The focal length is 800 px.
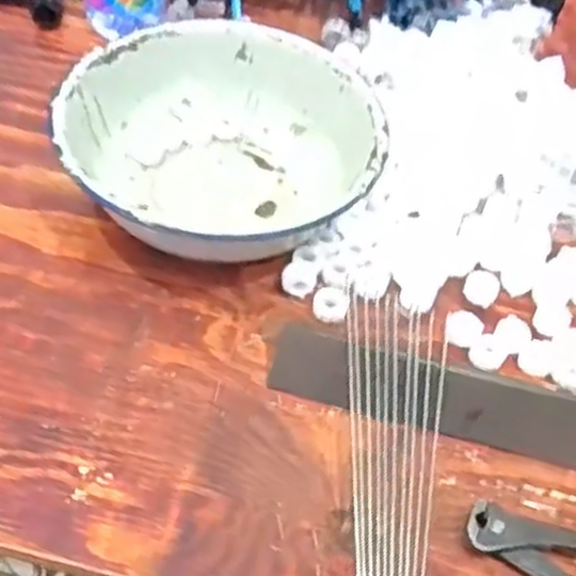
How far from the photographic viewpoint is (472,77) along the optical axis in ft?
2.126

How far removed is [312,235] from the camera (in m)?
0.543

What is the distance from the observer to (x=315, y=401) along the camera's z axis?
471mm

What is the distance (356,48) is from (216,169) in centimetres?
16.4

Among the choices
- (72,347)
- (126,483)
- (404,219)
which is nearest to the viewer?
(126,483)

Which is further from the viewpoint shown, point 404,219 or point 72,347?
point 404,219

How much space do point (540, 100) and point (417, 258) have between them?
169mm

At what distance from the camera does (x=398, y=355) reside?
464 mm

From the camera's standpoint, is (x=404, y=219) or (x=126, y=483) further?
(x=404, y=219)

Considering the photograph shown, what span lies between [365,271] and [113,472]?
0.216 meters

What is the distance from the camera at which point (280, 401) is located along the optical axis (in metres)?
0.470

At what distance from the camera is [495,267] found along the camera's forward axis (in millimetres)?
554

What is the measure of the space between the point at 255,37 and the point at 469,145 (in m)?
0.173

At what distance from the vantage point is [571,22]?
65.6cm

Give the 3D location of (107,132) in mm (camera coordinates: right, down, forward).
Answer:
(-128, -106, 581)

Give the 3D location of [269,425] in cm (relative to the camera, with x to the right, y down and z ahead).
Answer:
(-1.1, 8.0, 45.8)

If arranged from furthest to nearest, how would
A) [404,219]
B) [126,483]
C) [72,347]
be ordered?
[404,219], [72,347], [126,483]

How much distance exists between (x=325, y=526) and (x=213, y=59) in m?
0.357

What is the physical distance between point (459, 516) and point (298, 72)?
34.8 centimetres

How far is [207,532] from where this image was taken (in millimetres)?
409

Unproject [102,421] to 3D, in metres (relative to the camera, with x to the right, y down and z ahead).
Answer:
(-0.106, 0.077, 0.448)

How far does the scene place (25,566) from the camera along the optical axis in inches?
16.27
